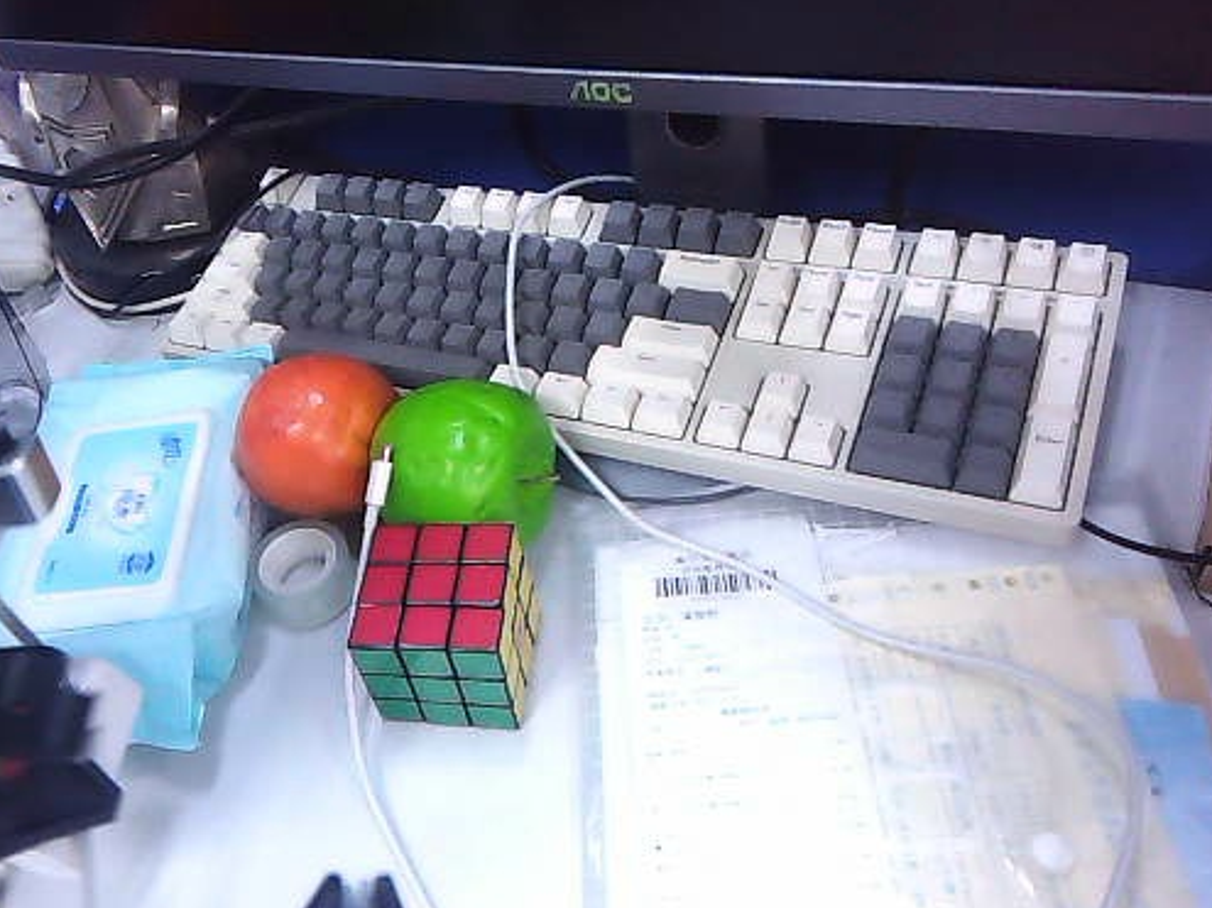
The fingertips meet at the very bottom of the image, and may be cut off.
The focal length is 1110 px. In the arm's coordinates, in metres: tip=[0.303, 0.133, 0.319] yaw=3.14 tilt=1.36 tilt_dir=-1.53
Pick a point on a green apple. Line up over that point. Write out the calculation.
Green apple: pixel (466, 456)
Where the gripper would land: below the picture
Offset right in the picture ≈ -0.039 m
Offset up in the picture ≈ 0.276 m
Picture right, in the arm's axes = (cos(yaw), sin(yaw)) = (cos(3.14), sin(3.14)) = (-1.000, 0.002)
Picture up, in the arm's axes = (-sin(yaw), cos(yaw)) = (-0.002, -1.000)
Move = offset right × picture right + offset up × picture up = -0.039 × (-1.000, 0.002) + 0.276 × (-0.002, -1.000) = (0.038, -0.276) m
Target = tip + move = (0.303, 0.133) + (0.038, -0.276) = (0.341, -0.143) m
Distance to move = √(0.038² + (-0.276)²) = 0.279 m
Lined up before moving (within 0.02 m)? 0.279 ≥ 0.02, so no
